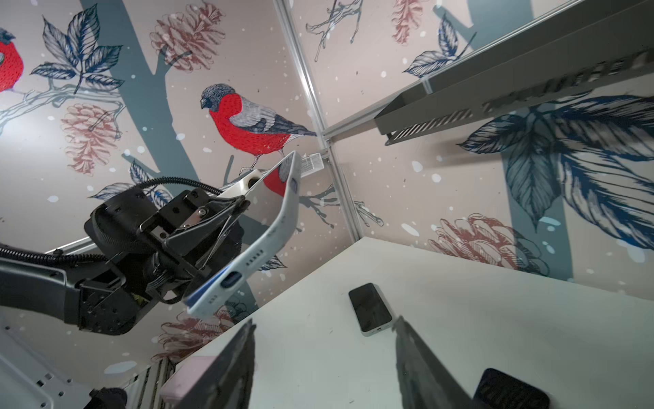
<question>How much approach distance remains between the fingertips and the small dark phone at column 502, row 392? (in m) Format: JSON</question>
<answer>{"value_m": 0.107}</answer>
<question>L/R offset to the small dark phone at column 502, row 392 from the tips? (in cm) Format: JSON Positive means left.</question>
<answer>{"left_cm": -23.4}</answer>
